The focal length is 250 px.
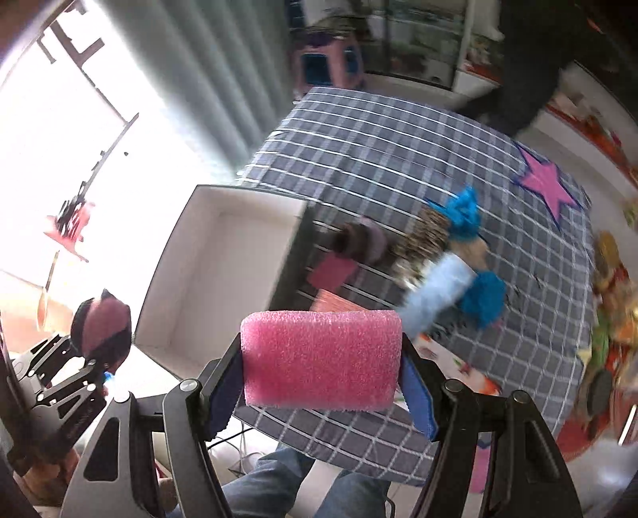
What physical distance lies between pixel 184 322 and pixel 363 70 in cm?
174.6

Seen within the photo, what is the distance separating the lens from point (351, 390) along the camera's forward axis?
9.3 cm

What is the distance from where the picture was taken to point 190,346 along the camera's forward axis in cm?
37.0

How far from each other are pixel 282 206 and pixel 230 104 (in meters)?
0.865

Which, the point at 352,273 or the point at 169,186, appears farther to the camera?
the point at 169,186

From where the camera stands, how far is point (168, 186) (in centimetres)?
126.8

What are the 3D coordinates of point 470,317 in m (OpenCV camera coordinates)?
(0.229, 0.069, 0.325)

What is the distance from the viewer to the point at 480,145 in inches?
15.86

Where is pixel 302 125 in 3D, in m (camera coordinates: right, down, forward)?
(-0.044, -0.330, 0.481)

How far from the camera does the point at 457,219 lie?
33.1 centimetres

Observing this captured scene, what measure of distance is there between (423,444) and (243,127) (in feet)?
4.226

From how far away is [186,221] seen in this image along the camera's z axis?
0.352 metres

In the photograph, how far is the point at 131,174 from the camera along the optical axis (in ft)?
4.660

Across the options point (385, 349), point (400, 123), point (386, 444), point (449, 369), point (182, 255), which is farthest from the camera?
point (400, 123)

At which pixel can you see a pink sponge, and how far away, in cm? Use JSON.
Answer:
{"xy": [321, 358], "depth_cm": 9.5}

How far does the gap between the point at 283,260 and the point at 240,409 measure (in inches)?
9.66

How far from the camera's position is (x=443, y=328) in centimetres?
32.8

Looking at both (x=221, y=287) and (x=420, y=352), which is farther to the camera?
(x=221, y=287)
